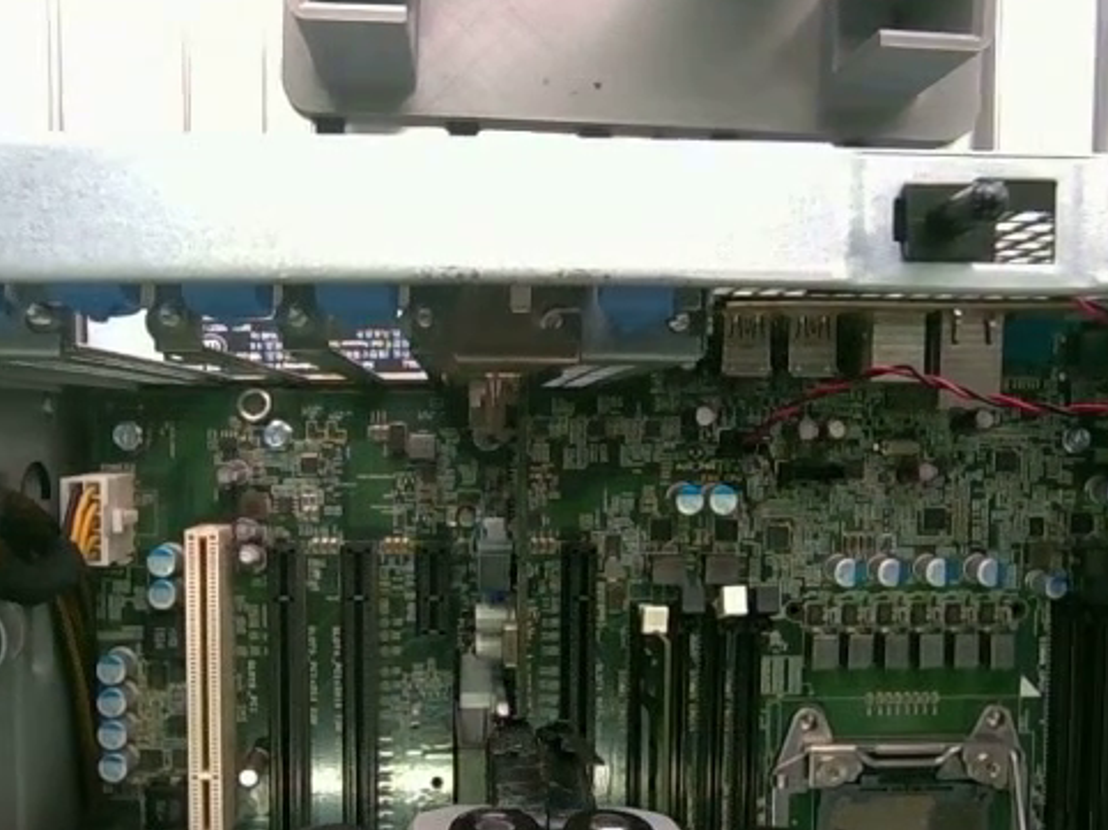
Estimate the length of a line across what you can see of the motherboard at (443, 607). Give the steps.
Actual size ≈ 27.6 cm
Endpoints: (97, 604), (1058, 615)
Size in the image = sqrt((1058 - 97)^2 + (615 - 604)^2) = 961 px
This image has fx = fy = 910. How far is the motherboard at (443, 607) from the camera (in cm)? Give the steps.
Depth = focal length * actual size / size in the image = 910 * 27.6 / 961 = 26.1 cm
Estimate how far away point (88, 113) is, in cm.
27.0
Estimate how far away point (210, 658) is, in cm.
24.5
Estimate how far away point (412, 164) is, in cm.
10.3
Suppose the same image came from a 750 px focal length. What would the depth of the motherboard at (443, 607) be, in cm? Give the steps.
Depth = focal length * actual size / size in the image = 750 * 27.6 / 961 = 21.5 cm
